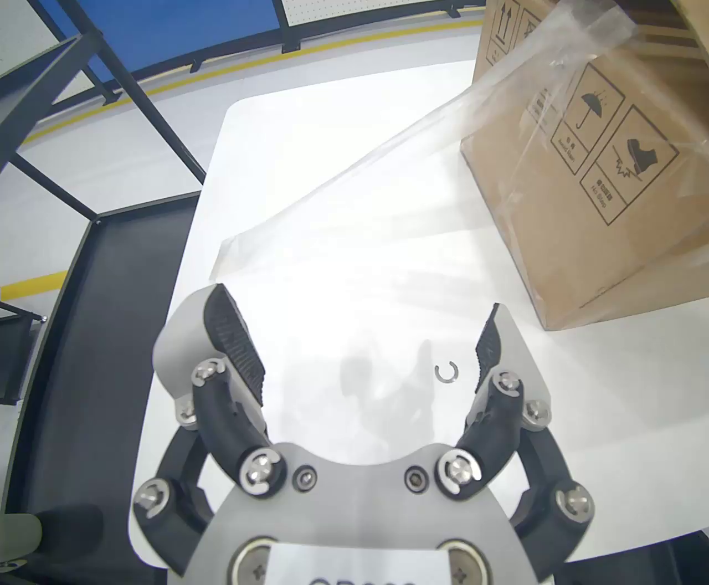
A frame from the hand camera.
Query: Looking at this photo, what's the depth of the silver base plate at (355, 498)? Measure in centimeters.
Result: The camera is 5.3 centimeters from the silver base plate at (355, 498).
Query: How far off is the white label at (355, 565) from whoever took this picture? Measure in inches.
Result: Maybe 1.7 inches.
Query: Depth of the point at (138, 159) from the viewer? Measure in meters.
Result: Approximately 1.424 meters.
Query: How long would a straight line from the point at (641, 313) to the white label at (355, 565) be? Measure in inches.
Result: Straight line: 11.3 inches.
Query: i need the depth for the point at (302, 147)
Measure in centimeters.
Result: Approximately 35.9 centimeters.
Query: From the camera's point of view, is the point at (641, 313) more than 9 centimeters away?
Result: yes
